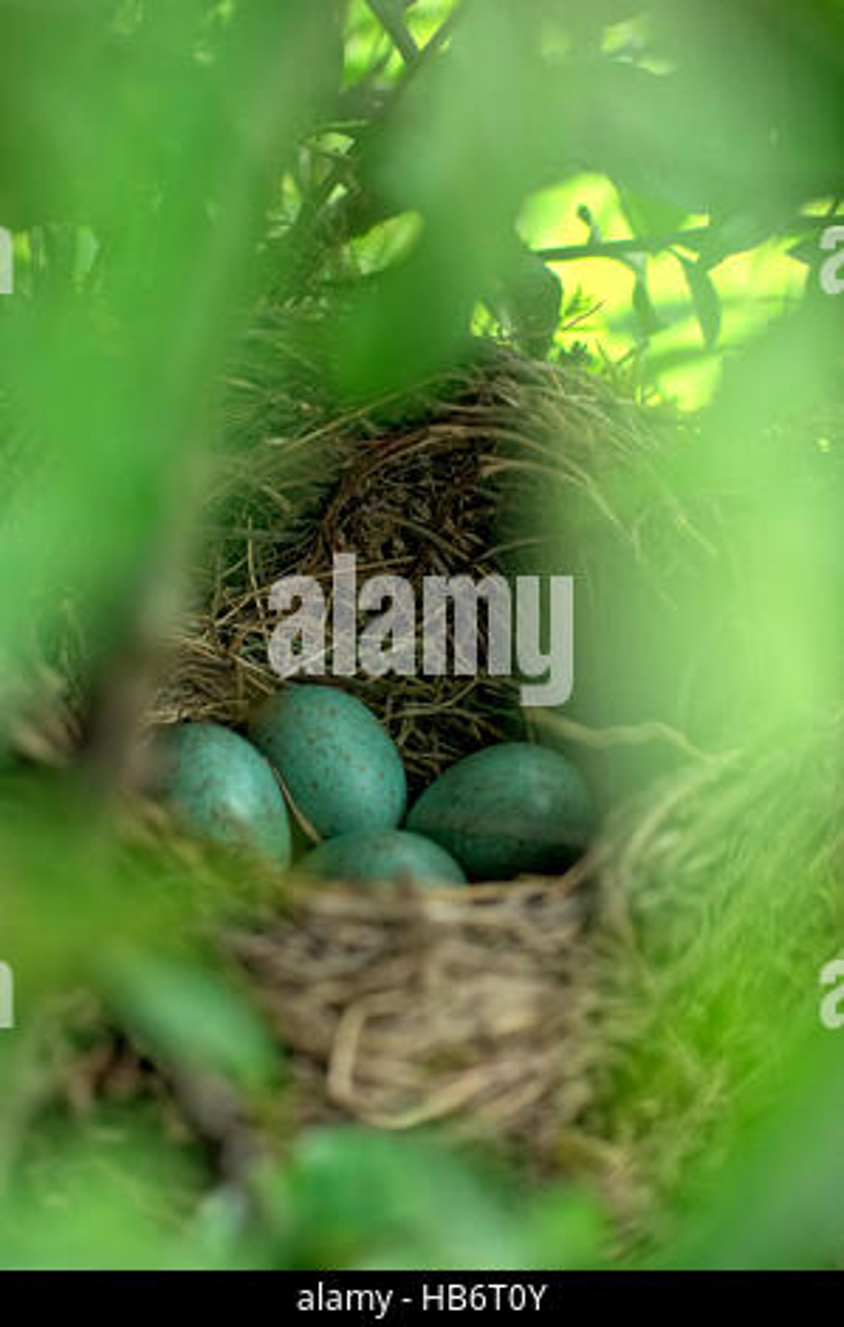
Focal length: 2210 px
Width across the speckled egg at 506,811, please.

20 mm

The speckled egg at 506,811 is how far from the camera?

337 mm

